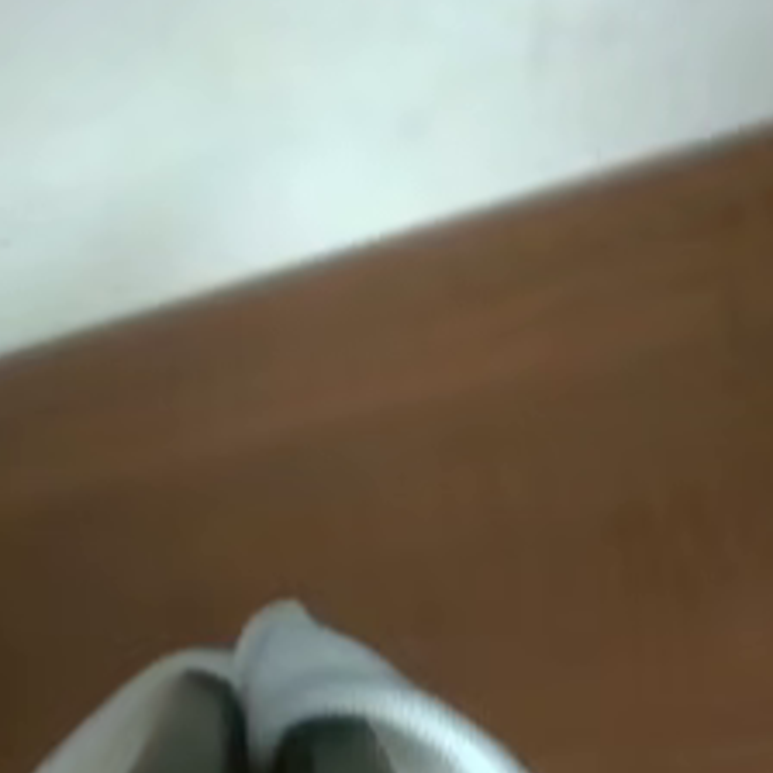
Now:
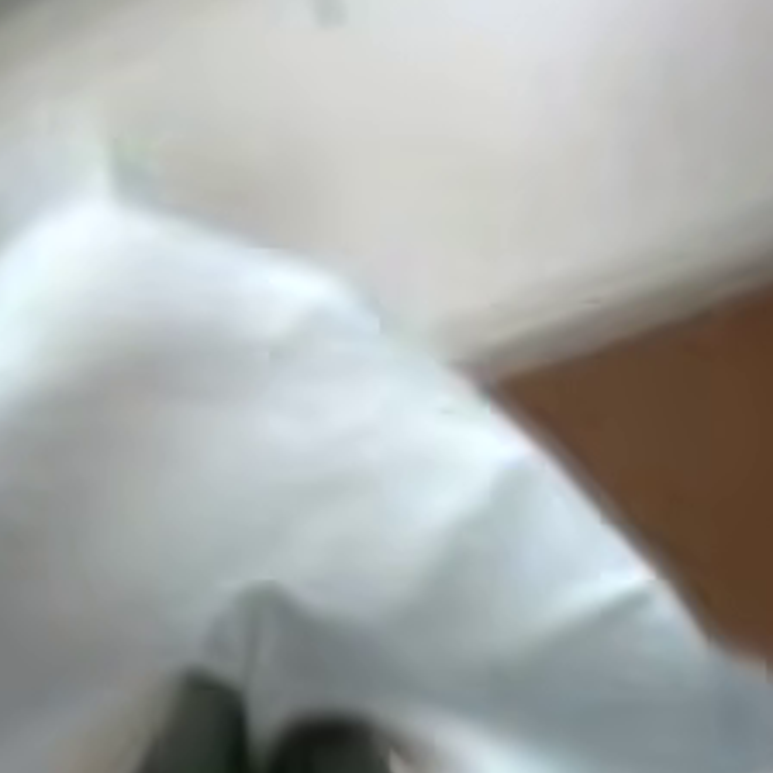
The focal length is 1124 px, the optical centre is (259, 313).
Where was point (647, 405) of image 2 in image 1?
[675, 258]
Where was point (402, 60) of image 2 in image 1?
out of view
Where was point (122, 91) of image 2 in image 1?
out of view
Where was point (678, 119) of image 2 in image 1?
out of view
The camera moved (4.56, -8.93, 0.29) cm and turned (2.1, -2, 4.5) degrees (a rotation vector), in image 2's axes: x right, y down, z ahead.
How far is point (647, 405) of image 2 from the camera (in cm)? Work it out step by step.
Same point in image 1: (675, 258)
Lens distortion: small
Without the rotation = (675, 258) rotated by (-2.1, 2, -4.5) degrees = (715, 264)
Parallax in y = 264 - 405 = -141 px
Pixels from centre = 264 - 313 = -49 px
Depth = (focal length * move down - pixels from centre * move ahead) / parallax = (1124 * (-8.93) - (-49) * 0.29) / (-141) = (-10037.32 - (-14.21)) / (-141) = -10023.11 / (-141) = 71.1 cm
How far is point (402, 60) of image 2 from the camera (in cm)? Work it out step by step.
Same point in image 1: out of view, so can't triangulate
Depth by eye ≈ 61.0 cm
